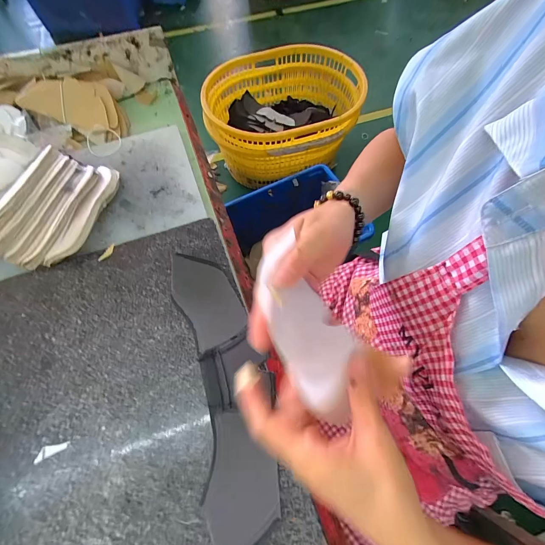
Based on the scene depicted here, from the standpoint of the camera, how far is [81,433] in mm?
318

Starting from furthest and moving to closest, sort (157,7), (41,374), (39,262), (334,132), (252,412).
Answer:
(157,7)
(334,132)
(39,262)
(41,374)
(252,412)

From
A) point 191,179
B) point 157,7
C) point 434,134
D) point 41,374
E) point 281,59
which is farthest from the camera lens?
point 157,7

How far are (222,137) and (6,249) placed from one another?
85.8 cm

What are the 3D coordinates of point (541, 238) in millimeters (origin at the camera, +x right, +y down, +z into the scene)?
(147, -18, 163)

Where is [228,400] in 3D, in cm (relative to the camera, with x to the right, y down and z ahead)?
(-4.7, 13.9, 32.1)

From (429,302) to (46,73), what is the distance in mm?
695

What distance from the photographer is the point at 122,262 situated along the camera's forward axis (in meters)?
0.397

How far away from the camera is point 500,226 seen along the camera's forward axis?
16.9 centimetres

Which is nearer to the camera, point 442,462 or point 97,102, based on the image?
point 442,462

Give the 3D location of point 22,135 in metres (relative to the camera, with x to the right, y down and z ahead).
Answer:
(-0.400, -0.219, 0.476)

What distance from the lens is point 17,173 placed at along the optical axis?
441 millimetres

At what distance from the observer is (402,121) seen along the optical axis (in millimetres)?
266

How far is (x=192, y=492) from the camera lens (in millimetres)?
297

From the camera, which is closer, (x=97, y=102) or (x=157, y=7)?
(x=97, y=102)

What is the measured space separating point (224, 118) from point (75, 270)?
1.145 metres

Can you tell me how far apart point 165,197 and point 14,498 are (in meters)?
0.381

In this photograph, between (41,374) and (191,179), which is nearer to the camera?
(41,374)

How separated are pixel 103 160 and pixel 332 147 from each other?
0.958 meters

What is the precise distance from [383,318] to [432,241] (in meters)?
0.111

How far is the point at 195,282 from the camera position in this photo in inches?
14.72

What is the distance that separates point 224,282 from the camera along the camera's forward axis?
0.381m

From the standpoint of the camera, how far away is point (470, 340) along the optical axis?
22.2cm
